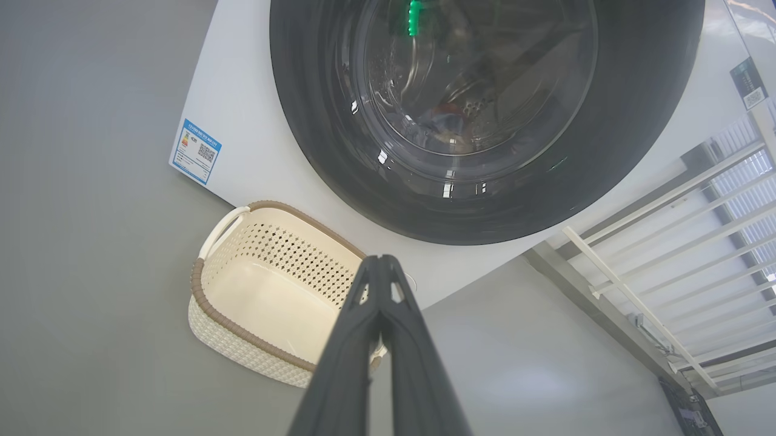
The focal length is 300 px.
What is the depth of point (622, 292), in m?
1.59
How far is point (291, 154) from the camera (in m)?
0.47
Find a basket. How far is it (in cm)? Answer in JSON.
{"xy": [276, 265], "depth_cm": 55.1}
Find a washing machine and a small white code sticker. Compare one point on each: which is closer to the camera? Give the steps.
Washing machine: at (440, 120), depth ≈ 44.4 cm
Small white code sticker: at (197, 149), depth ≈ 49.1 cm
Compare the depths: 44.4 < 49.1
Closer to the camera: washing machine
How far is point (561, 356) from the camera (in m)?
1.09
